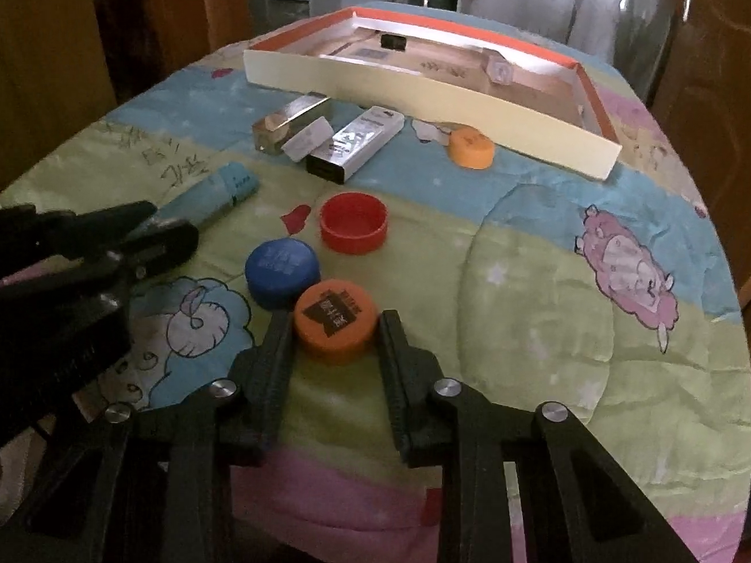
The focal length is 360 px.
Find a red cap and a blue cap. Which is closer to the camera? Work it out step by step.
Red cap: pixel (354, 222), depth ≈ 16.2 cm
Blue cap: pixel (282, 271), depth ≈ 13.2 cm
Depths: 13.2 < 16.2
Closer to the camera: blue cap
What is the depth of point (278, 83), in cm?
27.3
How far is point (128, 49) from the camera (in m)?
0.276
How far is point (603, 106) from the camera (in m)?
0.224
